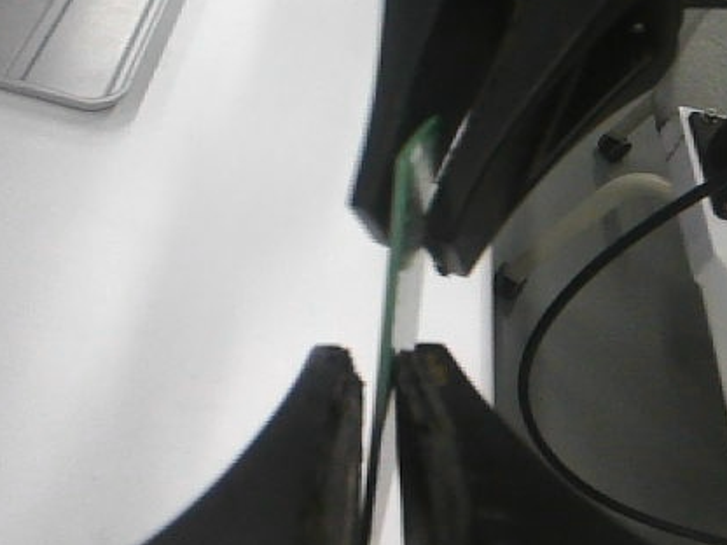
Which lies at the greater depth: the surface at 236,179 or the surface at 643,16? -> The surface at 236,179
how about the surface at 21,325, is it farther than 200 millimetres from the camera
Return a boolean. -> True
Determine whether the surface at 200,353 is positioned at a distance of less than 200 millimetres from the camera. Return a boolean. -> False
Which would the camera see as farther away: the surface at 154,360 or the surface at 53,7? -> The surface at 53,7
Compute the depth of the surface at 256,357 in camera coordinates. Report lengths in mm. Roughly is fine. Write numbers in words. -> Three hundred thirty-nine millimetres
